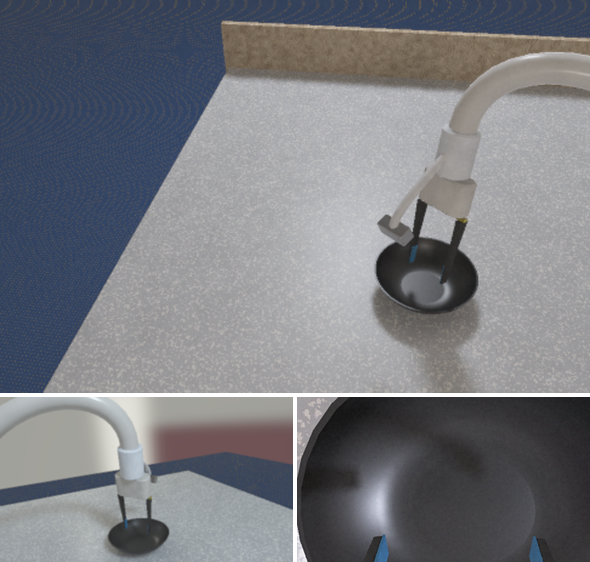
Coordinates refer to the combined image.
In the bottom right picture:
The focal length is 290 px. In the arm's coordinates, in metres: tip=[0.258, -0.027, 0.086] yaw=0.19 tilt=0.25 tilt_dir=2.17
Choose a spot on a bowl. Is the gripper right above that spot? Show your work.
Bowl: at (479, 502)
Spot straight below the gripper: (466, 508)
Error right in the image ≈ 0.008 m
Error up in the image ≈ 0.004 m
Image right, in the arm's axes = (cos(yaw), sin(yaw)) = (cos(0.19), sin(0.19)) = (0.982, 0.189)
Image up, in the arm's axes = (-sin(yaw), cos(yaw)) = (-0.189, 0.982)
Move = error right × image right + error up × image up = 0.008 × (0.982, 0.189) + 0.004 × (-0.189, 0.982) = (0.007, 0.005) m
Goal = tip + move = (0.258, -0.027) + (0.007, 0.005) = (0.265, -0.022) m
Distance to move = √(0.007² + 0.005²) = 0.009 m
Lined up (within 0.02 m)? 0.009 < 0.02, so yes
